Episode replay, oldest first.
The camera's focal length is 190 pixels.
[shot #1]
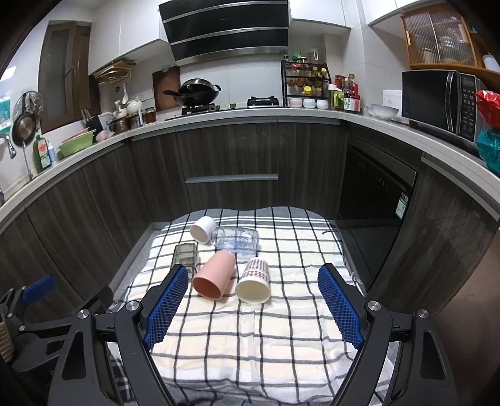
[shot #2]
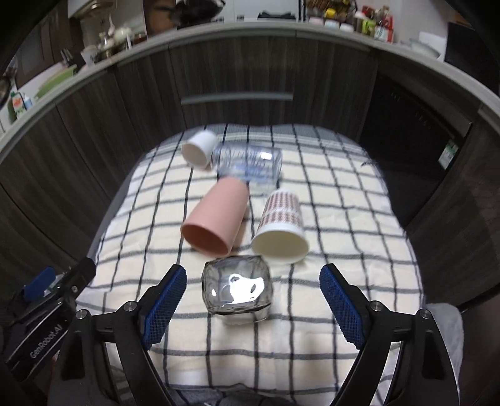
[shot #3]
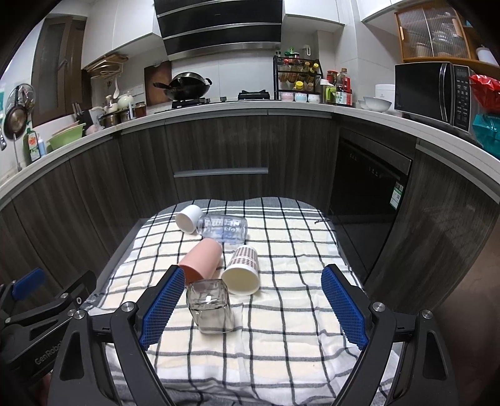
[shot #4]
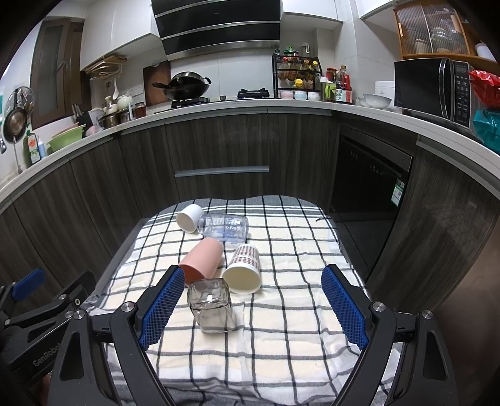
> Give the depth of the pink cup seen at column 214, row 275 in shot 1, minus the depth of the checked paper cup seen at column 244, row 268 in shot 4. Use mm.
51
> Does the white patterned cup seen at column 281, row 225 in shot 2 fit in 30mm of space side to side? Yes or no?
No
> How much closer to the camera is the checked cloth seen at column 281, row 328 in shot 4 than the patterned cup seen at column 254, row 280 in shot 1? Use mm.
68
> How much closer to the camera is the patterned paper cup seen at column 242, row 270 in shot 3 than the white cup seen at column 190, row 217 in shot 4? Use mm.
163
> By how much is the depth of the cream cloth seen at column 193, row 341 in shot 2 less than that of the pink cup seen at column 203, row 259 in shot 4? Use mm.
157
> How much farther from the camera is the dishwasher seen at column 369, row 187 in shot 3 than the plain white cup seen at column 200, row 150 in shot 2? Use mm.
327
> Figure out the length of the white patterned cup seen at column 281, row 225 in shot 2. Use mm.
92
